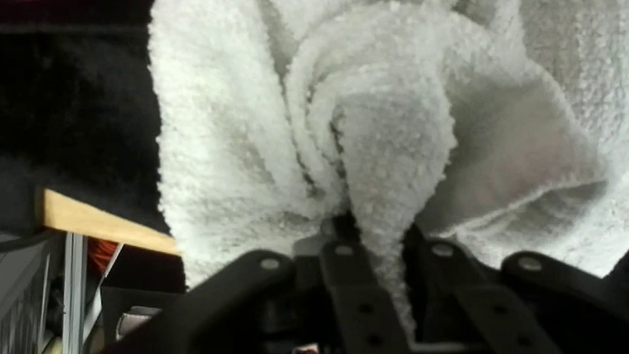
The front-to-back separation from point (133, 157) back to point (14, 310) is 72.4 cm.
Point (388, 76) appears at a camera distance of 12.9 cm.
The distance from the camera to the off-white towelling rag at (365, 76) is 13.0 cm.
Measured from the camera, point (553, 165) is 13.6 cm away.
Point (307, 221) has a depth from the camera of 15.2 cm.
